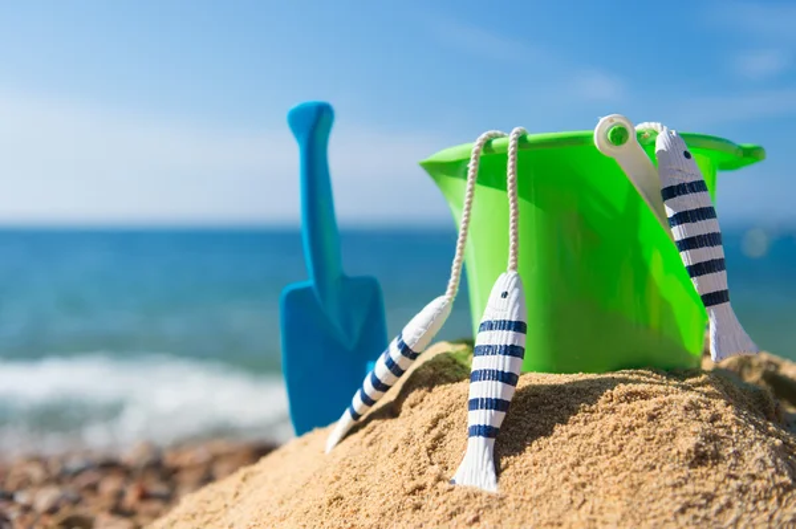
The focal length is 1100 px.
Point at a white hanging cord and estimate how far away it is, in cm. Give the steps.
Position in the image: (467, 208)
Endpoints: (449, 298), (486, 131)
Span in the image = sqrt((486 - 449)^2 + (298 - 131)^2) = 171 px
Physical span ≈ 9.4 cm
Distance from the camera = focal length * physical span / span in the image = 1100 * 9.4 / 171 = 60.5 cm
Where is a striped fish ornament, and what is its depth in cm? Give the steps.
Position in the image: (419, 324)
Endpoints: (329, 451), (504, 133)
Span in the image = sqrt((504 - 329)^2 + (451 - 133)^2) = 363 px
Physical span ≈ 20.4 cm
Distance from the camera = focal length * physical span / span in the image = 1100 * 20.4 / 363 = 61.8 cm
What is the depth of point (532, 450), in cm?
54.4
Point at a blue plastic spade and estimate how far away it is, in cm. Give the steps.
Position in the image: (328, 296)
Endpoints: (315, 102), (331, 420)
Span in the image = sqrt((331 - 315)^2 + (420 - 102)^2) = 318 px
Physical span ≈ 21.9 cm
Distance from the camera = focal length * physical span / span in the image = 1100 * 21.9 / 318 = 75.8 cm
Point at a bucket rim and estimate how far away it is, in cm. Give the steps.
Position in the image: (587, 138)
Endpoints: (419, 162), (764, 151)
Span in the image = sqrt((764 - 419)^2 + (162 - 151)^2) = 345 px
Physical span ≈ 19.5 cm
Distance from the camera = focal length * physical span / span in the image = 1100 * 19.5 / 345 = 62.2 cm
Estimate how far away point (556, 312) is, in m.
0.618
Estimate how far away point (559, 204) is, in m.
0.608
